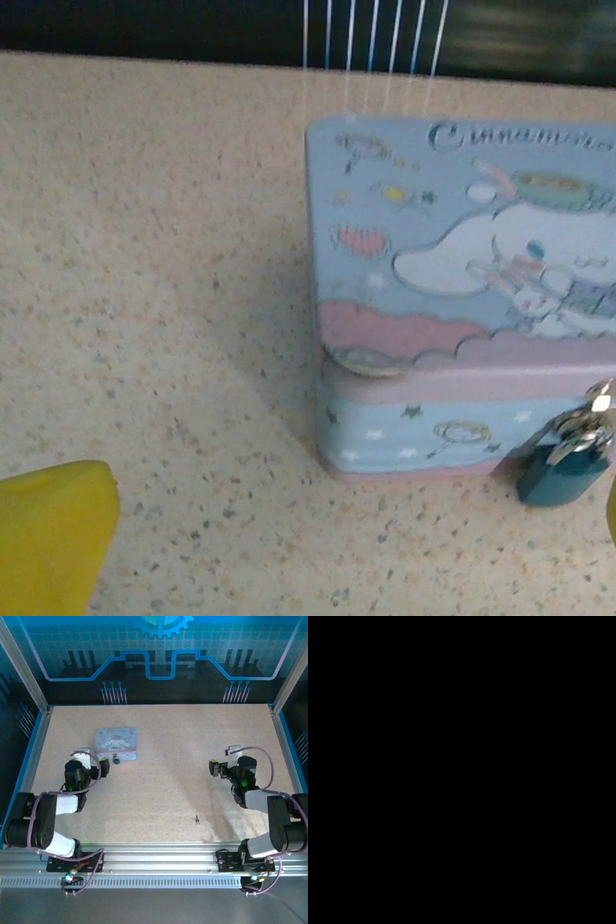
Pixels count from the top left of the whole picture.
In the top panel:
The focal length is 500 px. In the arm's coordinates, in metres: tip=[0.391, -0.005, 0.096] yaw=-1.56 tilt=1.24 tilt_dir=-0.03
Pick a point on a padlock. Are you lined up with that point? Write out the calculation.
Padlock: pixel (559, 471)
Where the gripper would land if lowered straight down: (333, 606)
Error right in the image ≈ 0.072 m
Error up in the image ≈ 0.036 m
Image right, in the arm's axes = (cos(yaw), sin(yaw)) = (cos(-1.56), sin(-1.56)) = (0.011, -1.000)
Image up, in the arm's axes = (-sin(yaw), cos(yaw)) = (1.000, 0.011)
Move = error right × image right + error up × image up = 0.072 × (0.011, -1.000) + 0.036 × (1.000, 0.011) = (0.037, -0.072) m
New position = tip + move = (0.391, -0.005) + (0.037, -0.072) = (0.428, -0.077) m
Distance to move = √(0.037² + (-0.072)²) = 0.081 m
Lined up (within 0.02 m)? 0.081 ≥ 0.02, so no
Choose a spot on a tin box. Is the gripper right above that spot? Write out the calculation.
Tin box: pixel (508, 257)
Where the gripper would land if lowered straight down: (333, 606)
Error right in the image ≈ 0.048 m
Error up in the image ≈ 0.081 m
Image right, in the arm's axes = (cos(yaw), sin(yaw)) = (cos(-1.56), sin(-1.56)) = (0.011, -1.000)
Image up, in the arm's axes = (-sin(yaw), cos(yaw)) = (1.000, 0.011)
Move = error right × image right + error up × image up = 0.048 × (0.011, -1.000) + 0.081 × (1.000, 0.011) = (0.082, -0.047) m
New position = tip + move = (0.391, -0.005) + (0.082, -0.047) = (0.473, -0.052) m
Distance to move = √(0.082² + (-0.047)²) = 0.095 m
Lined up (within 0.02 m)? 0.095 ≥ 0.02, so no
